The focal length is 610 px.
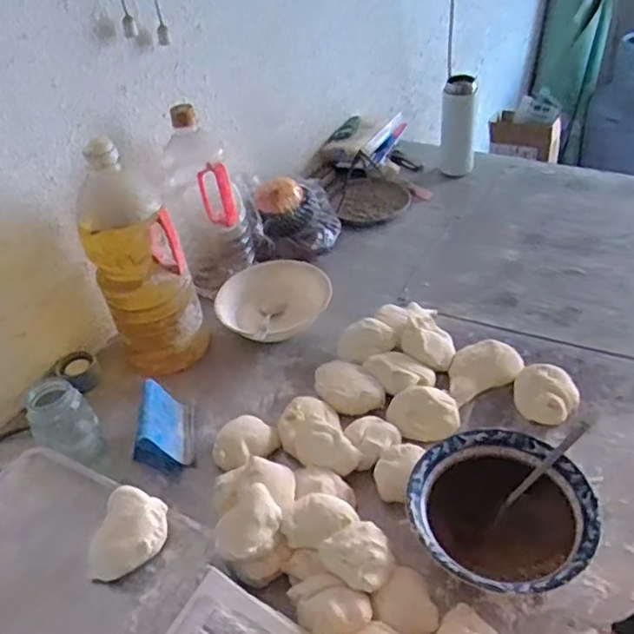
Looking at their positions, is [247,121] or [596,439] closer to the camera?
[596,439]

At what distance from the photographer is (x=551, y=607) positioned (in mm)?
561

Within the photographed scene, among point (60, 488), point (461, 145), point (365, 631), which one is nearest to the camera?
point (365, 631)

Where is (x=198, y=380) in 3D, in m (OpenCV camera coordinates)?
(-0.166, 0.090, 0.858)

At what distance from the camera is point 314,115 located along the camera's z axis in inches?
47.63

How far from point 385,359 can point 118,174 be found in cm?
39.9

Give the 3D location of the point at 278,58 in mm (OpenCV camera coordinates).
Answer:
(-68, -455, 1078)

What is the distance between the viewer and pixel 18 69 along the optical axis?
0.701 m

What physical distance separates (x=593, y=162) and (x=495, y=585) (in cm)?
252.8

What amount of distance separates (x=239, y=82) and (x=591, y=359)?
695 millimetres

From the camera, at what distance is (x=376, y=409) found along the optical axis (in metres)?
0.765

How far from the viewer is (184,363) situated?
2.840 feet

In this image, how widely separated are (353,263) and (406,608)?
58.3 centimetres

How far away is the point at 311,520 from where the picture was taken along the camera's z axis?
600 millimetres

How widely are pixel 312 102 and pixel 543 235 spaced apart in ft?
1.652

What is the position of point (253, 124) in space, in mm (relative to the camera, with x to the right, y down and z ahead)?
(-116, -349, 1109)

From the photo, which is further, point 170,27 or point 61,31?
point 170,27

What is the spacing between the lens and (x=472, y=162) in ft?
4.123

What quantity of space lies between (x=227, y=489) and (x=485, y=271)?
555 millimetres

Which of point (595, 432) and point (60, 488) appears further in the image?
point (595, 432)

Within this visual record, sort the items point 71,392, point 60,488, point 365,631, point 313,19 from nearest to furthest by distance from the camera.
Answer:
point 365,631 < point 60,488 < point 71,392 < point 313,19

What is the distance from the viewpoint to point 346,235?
1102 mm

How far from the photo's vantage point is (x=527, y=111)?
1518mm
